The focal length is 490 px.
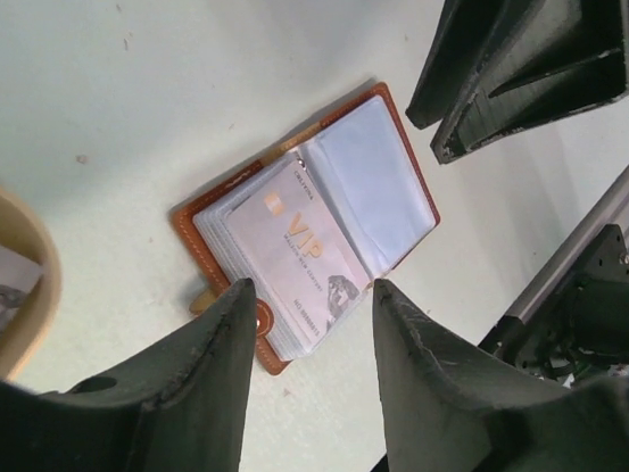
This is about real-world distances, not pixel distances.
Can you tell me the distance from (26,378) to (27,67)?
0.424 feet

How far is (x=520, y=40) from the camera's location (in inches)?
7.39

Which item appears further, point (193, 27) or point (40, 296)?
point (193, 27)

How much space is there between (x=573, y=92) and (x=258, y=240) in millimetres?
156

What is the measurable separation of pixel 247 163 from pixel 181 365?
0.611 feet

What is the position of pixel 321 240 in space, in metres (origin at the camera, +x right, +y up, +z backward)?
(0.004, -0.002, -0.267)

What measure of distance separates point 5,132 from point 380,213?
0.639ft

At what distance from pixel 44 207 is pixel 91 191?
20 millimetres

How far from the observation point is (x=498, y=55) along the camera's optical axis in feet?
0.617

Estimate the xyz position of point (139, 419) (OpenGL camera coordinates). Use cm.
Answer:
(-1.8, -1.9, -5.1)

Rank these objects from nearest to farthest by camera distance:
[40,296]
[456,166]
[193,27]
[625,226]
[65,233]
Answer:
[40,296] → [65,233] → [193,27] → [456,166] → [625,226]

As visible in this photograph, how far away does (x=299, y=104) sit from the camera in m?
0.275

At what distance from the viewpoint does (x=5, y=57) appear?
0.644ft

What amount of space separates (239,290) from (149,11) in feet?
0.536

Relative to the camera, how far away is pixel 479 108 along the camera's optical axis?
20.7cm

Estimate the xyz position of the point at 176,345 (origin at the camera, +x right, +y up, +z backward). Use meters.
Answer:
(-0.026, -0.021, -0.093)

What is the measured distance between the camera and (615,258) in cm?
46.3

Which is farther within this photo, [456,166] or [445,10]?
[456,166]

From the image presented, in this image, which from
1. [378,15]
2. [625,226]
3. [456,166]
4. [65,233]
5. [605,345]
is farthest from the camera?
[625,226]

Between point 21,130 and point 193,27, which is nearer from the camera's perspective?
point 21,130

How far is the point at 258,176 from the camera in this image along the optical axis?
0.248 m

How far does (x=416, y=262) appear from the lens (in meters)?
0.331

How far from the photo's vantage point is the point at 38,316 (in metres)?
0.180
